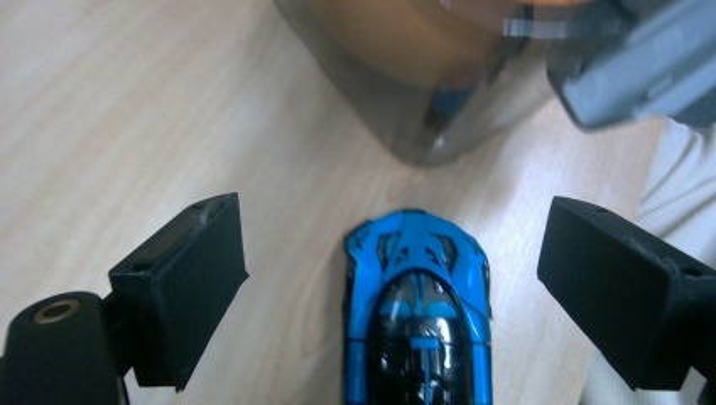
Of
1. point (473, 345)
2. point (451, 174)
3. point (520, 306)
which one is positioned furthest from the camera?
point (451, 174)

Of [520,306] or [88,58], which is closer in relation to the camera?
[520,306]

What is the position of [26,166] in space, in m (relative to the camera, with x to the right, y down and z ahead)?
(-0.182, -0.020, 0.199)

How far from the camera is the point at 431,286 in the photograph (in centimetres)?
16.4

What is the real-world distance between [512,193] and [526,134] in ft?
0.130

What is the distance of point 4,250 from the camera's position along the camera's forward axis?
0.609 ft

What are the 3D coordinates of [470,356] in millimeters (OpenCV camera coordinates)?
(47, 64, 152)

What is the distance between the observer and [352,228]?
19.6cm

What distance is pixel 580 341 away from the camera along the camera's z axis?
183 mm

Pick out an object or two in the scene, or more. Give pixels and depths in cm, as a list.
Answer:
- unlabelled blue toy car (417, 314): 15.6 cm

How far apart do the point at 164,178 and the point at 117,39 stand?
101 millimetres

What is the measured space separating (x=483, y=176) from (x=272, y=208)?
0.119m

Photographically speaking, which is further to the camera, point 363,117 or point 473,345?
point 363,117

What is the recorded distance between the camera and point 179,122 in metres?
0.211

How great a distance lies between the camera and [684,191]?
264 millimetres

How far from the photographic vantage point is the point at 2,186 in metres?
0.195

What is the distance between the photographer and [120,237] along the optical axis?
19.0cm

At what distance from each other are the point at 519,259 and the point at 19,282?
0.255 meters
